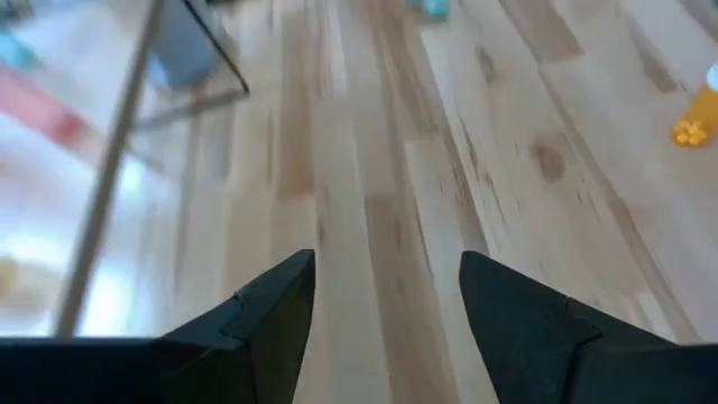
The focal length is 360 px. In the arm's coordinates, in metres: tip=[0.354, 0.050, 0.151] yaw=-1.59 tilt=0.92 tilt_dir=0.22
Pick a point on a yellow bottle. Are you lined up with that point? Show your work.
Yellow bottle: at (693, 129)
Spot straight below the gripper: (448, 350)
Offset right in the image ≈ 0.189 m
Offset up in the image ≈ 0.137 m
Image right, in the arm's axes = (cos(yaw), sin(yaw)) = (cos(-1.59), sin(-1.59)) = (-0.019, -1.000)
Image up, in the arm's axes = (-sin(yaw), cos(yaw)) = (1.000, -0.019)
Move = offset right × image right + offset up × image up = 0.189 × (-0.019, -1.000) + 0.137 × (1.000, -0.019) = (0.133, -0.192) m
New position = tip + move = (0.354, 0.050) + (0.133, -0.192) = (0.487, -0.142) m
Distance to move = √(0.133² + (-0.192)²) = 0.234 m
Lined up (within 0.02 m)? 0.234 ≥ 0.02, so no
